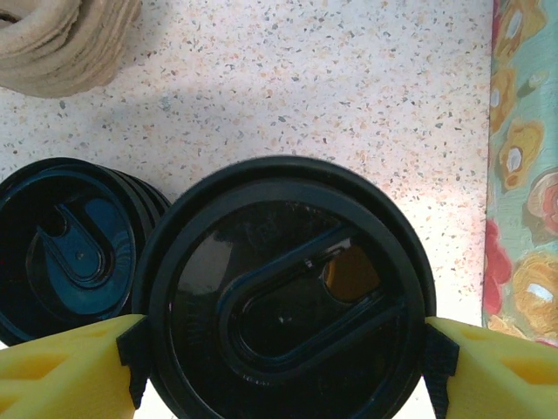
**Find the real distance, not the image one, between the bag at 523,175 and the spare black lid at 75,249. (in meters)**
0.232 meters

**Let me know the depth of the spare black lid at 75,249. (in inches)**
6.6 inches

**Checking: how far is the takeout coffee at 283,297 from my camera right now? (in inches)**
3.5 inches

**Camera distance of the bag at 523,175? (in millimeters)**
176 millimeters

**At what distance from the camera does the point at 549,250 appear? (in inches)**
6.2 inches

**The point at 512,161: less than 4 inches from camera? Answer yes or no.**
No

